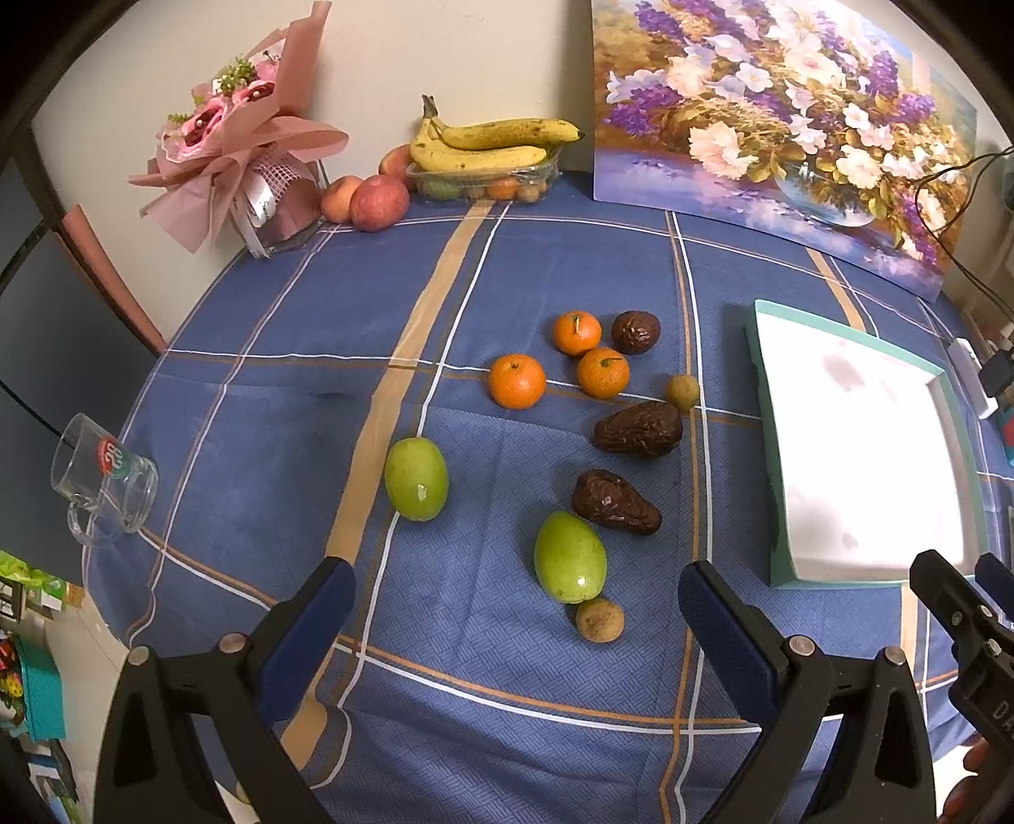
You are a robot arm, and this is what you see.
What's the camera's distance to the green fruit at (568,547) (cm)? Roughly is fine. 20 centimeters.
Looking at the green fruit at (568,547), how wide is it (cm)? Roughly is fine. 4 centimeters.
